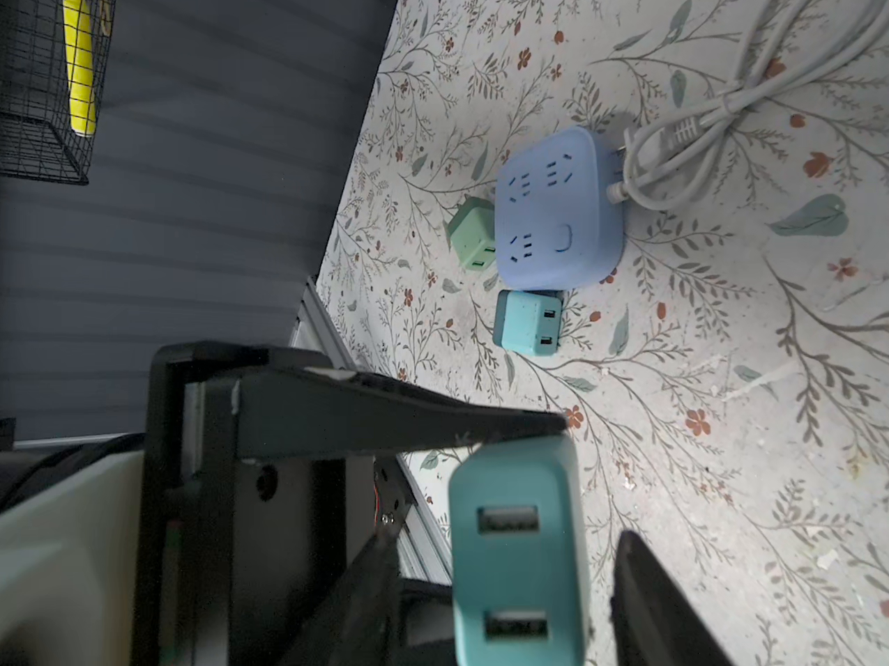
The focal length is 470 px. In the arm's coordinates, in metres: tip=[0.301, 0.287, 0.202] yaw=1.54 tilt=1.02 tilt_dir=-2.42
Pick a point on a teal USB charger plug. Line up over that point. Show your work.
Teal USB charger plug: pixel (520, 561)
Going straight down, the gripper lands at: (500, 555)
Error right in the image ≈ 0.004 m
Error up in the image ≈ 0.000 m
Image right, in the arm's axes = (cos(yaw), sin(yaw)) = (cos(1.54), sin(1.54)) = (0.031, 1.000)
Image up, in the arm's axes = (-sin(yaw), cos(yaw)) = (-1.000, 0.031)
Move = error right × image right + error up × image up = 0.004 × (0.031, 1.000) + 0.000 × (-1.000, 0.031) = (0.000, 0.004) m
Target = tip + move = (0.301, 0.287) + (0.000, 0.004) = (0.301, 0.291) m
Distance to move = √(0.000² + 0.004²) = 0.004 m
Lined up already (within 0.02 m)? 0.004 < 0.02, so yes
